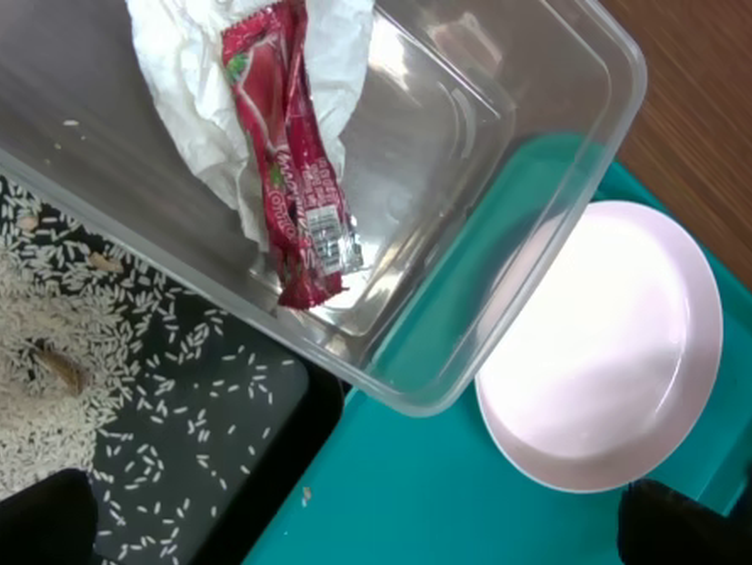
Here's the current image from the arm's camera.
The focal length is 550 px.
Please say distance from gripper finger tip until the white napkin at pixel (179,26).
That's about 22.5cm.

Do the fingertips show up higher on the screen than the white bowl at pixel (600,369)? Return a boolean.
False.

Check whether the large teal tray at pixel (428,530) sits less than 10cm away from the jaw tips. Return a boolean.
false

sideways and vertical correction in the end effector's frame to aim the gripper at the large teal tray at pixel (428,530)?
Shift 4.3cm to the right and 20.9cm down.

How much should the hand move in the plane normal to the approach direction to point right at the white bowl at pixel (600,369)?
It's 16.1cm to the right and 12.8cm down.

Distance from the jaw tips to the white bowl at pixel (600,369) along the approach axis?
I'd say 24.2cm.

